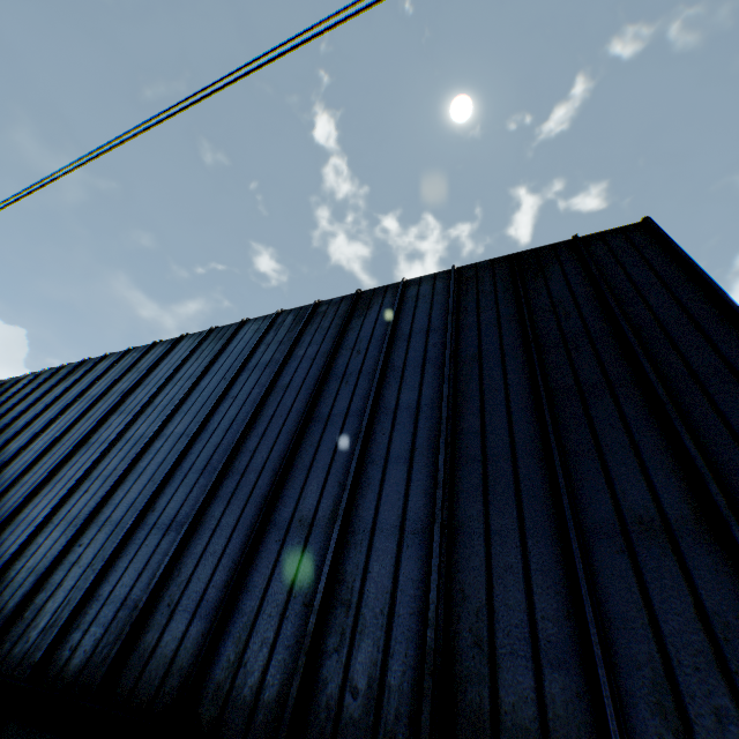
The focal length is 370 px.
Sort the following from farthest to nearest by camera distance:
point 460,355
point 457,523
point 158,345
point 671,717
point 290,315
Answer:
point 158,345
point 290,315
point 460,355
point 457,523
point 671,717

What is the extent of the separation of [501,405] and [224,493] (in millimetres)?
5084

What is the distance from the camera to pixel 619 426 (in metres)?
4.93

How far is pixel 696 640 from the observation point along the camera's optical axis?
320cm

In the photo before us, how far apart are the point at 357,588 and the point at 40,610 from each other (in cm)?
572

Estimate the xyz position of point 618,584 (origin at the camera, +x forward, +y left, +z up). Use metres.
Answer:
(3.68, -2.48, -2.15)

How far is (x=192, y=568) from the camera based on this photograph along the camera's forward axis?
5699 millimetres

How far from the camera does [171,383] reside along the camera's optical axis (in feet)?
36.3

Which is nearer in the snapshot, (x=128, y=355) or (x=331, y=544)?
(x=331, y=544)

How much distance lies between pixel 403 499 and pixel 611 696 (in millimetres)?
2809

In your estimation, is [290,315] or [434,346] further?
[290,315]

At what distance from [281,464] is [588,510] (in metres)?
4.69

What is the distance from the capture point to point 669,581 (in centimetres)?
356

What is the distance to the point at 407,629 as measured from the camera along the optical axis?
405 cm

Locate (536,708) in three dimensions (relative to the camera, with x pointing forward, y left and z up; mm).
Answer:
(3242, -1464, -2974)

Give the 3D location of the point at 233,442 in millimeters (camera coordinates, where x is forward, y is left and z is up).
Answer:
(7535, 2767, -1495)

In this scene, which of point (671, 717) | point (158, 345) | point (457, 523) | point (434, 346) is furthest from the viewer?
point (158, 345)

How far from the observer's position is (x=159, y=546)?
6285 millimetres

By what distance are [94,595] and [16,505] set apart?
512cm

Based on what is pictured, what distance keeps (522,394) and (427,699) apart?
4.13 metres

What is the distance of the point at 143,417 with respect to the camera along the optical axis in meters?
10.1

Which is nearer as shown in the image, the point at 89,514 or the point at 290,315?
the point at 89,514

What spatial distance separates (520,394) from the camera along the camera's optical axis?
595cm
